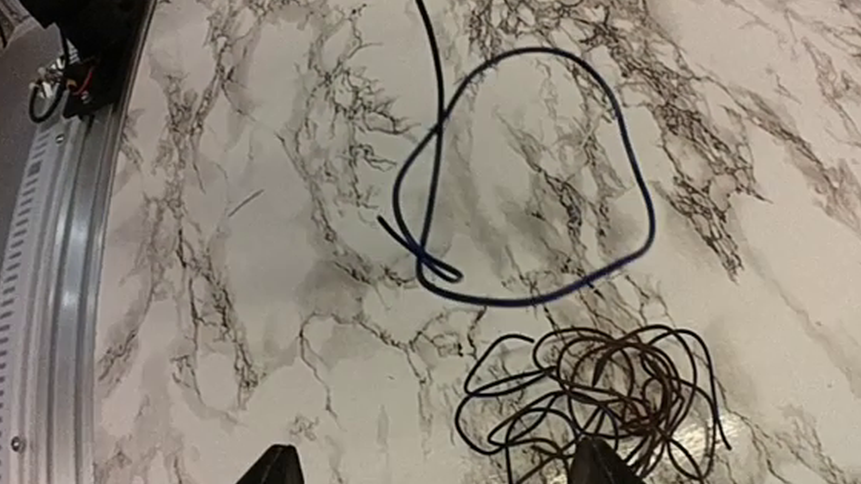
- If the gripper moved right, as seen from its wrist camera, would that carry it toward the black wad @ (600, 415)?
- yes
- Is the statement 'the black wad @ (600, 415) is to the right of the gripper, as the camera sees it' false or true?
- true
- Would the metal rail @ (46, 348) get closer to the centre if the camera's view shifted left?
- yes
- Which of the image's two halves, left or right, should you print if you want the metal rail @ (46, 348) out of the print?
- right
